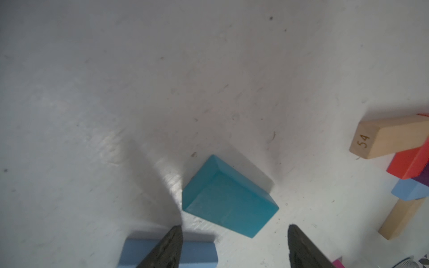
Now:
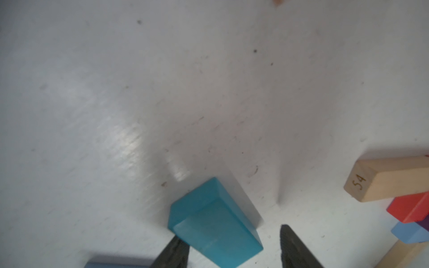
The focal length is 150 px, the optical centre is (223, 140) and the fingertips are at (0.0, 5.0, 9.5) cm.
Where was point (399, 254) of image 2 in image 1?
[400, 213]
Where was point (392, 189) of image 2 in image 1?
[393, 144]
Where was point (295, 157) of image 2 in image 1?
[306, 121]
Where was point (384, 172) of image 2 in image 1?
[386, 128]
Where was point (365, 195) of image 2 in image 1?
[370, 152]
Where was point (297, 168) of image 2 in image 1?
[309, 132]
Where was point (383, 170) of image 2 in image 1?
[384, 126]
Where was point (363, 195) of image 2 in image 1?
[368, 152]
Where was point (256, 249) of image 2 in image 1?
[272, 210]
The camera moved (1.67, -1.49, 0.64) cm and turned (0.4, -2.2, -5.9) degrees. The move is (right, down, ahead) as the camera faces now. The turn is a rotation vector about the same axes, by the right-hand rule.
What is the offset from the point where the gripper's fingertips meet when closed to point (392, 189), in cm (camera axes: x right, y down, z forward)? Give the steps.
Match in image 1: (393, 144)
Lens distortion: small, but non-square pixels can throw off triangulation
Estimated depth ≈ 10.7 cm
Right of the camera ≈ 12.1 cm
Down from the camera ≈ 3.3 cm
Offset = (right, down, depth) − fingertips = (12.1, 3.3, 10.7) − (0.0, 5.0, 9.5) = (12.1, -1.7, 1.2) cm
If I closed now, would that point be between the fingertips? no
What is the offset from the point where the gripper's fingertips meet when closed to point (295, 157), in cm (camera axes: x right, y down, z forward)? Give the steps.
Match in image 1: (306, 121)
Lens distortion: small, but non-square pixels can throw off triangulation
Estimated depth ≈ 9.2 cm
Right of the camera = (x − centre x) × depth / focal length = (295 − 223) × 9.2 / 150 = 4.4 cm
Down from the camera = (y − centre y) × depth / focal length = (157 − 140) × 9.2 / 150 = 1.0 cm
Offset = (right, down, depth) − fingertips = (4.4, 1.0, 9.2) − (0.0, 5.0, 9.5) = (4.4, -4.0, -0.3) cm
If I closed now, would that point be between the fingertips? no
